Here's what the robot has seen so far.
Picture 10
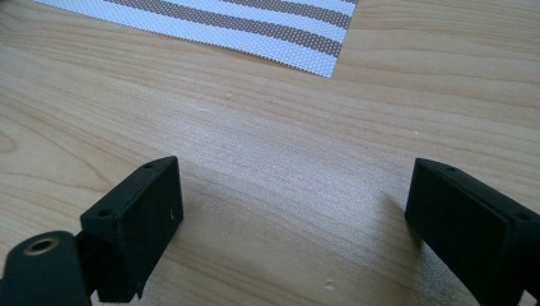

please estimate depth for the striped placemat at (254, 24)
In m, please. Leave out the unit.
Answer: 0.151
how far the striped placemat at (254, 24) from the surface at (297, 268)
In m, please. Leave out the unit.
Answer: 0.125
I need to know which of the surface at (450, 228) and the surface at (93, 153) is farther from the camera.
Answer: surface at (93, 153)
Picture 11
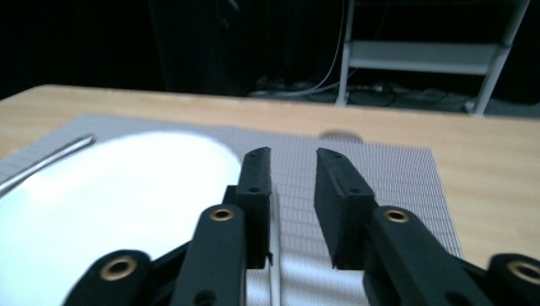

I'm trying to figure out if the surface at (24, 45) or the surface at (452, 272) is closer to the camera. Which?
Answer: surface at (452, 272)
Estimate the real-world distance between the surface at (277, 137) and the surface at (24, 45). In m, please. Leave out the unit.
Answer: 1.262
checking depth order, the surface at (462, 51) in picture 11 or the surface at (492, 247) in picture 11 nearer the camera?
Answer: surface at (492, 247) in picture 11
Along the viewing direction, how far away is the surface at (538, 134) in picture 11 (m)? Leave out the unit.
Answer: 0.280
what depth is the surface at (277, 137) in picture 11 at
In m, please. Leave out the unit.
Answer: 0.308
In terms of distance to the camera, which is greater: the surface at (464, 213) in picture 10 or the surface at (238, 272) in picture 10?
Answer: surface at (238, 272) in picture 10
